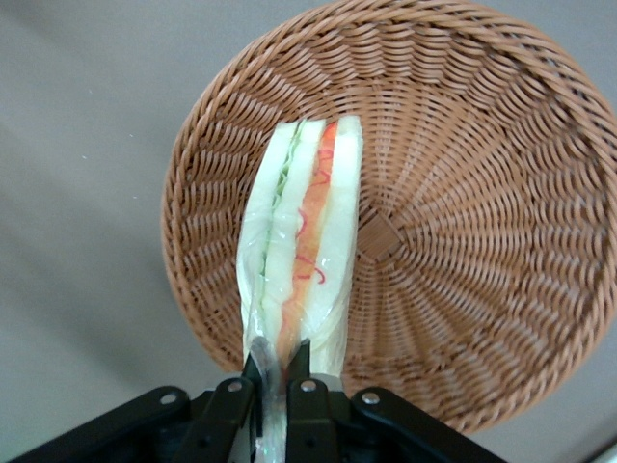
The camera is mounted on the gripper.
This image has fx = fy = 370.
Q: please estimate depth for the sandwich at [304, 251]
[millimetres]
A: 157
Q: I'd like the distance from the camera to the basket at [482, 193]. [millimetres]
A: 255
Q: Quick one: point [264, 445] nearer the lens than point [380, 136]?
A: Yes
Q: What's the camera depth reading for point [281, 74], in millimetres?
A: 235
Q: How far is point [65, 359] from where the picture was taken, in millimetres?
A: 371
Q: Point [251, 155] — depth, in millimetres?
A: 277
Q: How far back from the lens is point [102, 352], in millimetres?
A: 361
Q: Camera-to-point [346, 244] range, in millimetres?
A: 160
